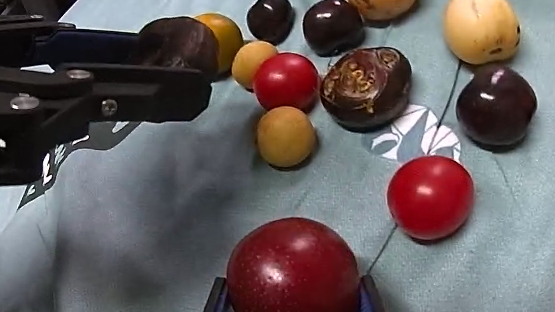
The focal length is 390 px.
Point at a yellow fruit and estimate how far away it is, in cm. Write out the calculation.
Location: (253, 54)
Opposite edges: (236, 81), (265, 42)
Span in pixels = √((265 - 236)² + (81 - 42)²) = 49 px
True span ≈ 2.7 cm
Depth = focal length × true span / span in pixels = 390 × 2.7 / 49 = 21.5 cm
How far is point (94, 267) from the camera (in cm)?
19.7
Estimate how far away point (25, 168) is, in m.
0.074
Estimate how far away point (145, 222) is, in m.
0.197
